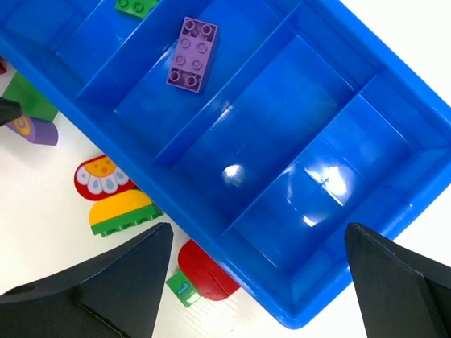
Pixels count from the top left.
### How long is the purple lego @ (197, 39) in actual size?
About 6.2 cm.

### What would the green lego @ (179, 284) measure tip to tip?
About 3.2 cm.

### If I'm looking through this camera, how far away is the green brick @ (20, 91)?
About 28.9 cm.

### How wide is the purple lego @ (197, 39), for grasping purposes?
About 3.3 cm.

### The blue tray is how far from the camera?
About 30.6 cm.

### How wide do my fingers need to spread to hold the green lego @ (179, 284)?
About 1.8 cm.

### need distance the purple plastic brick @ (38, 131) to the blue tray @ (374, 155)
About 32.0 cm.

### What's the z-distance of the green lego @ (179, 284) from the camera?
About 29.2 cm.

